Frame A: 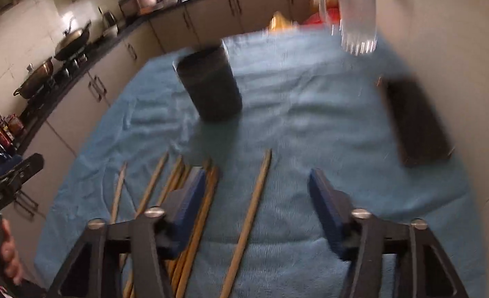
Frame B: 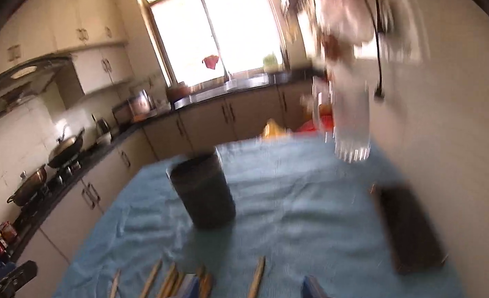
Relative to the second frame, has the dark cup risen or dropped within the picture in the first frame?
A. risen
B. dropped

A. risen

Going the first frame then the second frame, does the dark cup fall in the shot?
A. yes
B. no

A. yes

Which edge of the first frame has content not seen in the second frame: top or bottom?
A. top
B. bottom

B. bottom

